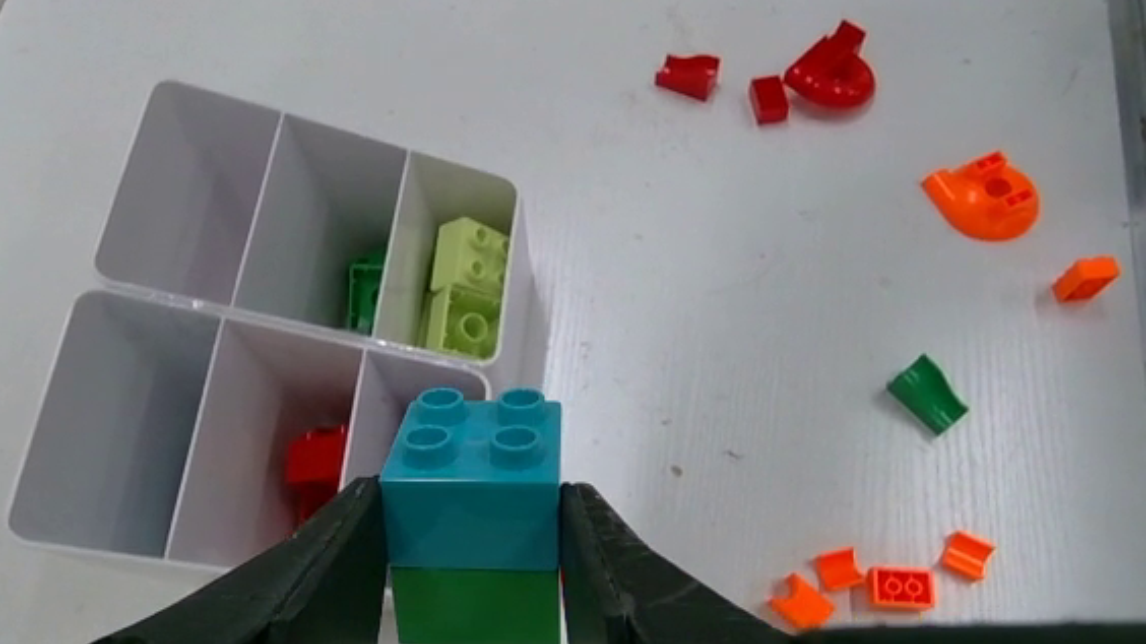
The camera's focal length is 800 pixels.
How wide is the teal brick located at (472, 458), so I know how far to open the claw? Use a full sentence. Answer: The teal brick located at (472, 458) is roughly 0.031 m across.
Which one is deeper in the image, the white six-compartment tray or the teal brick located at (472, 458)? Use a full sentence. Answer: Comparing the white six-compartment tray and the teal brick located at (472, 458), the more distant object is the white six-compartment tray.
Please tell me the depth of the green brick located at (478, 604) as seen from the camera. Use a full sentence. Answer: Measured from the camera, the green brick located at (478, 604) is 0.147 m away.
